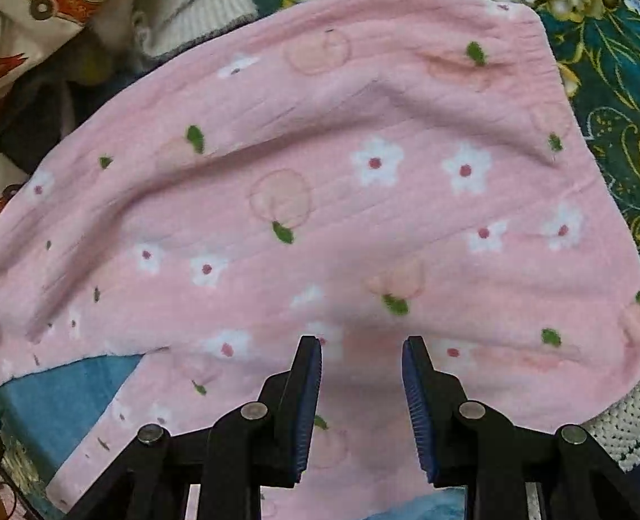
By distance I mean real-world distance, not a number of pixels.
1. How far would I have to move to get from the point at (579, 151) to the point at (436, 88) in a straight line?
108 mm.
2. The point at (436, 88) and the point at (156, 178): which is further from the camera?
The point at (156, 178).
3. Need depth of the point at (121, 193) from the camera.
221 mm.
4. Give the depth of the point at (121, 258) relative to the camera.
256 mm.
